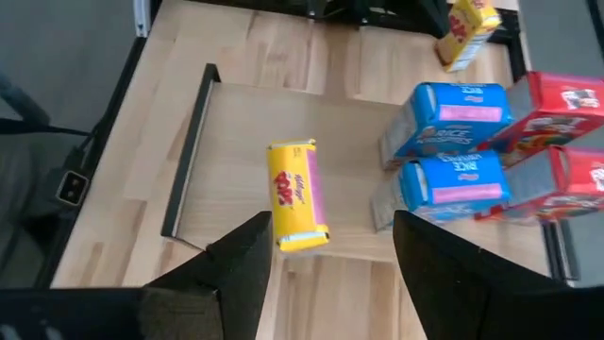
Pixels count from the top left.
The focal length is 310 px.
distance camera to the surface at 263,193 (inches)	13.4
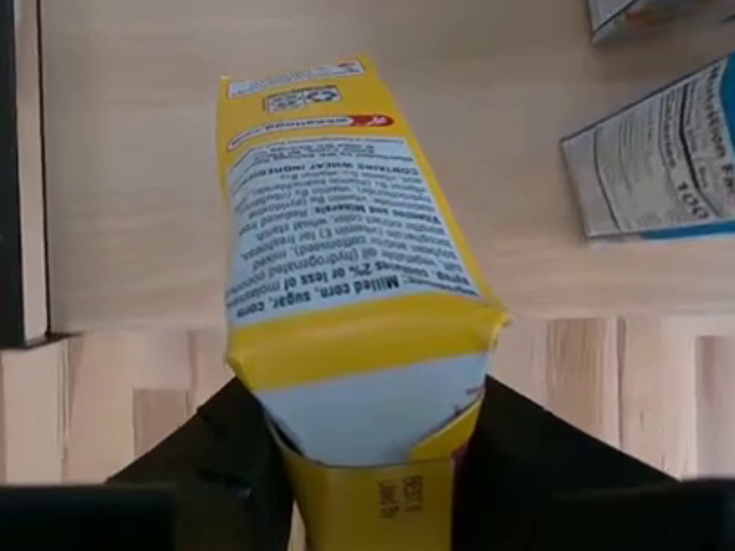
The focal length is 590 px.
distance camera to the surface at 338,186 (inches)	3.4
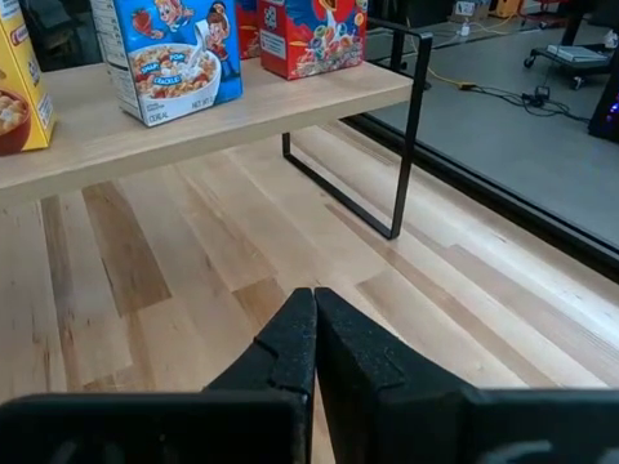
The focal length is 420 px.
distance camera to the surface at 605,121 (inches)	95.6
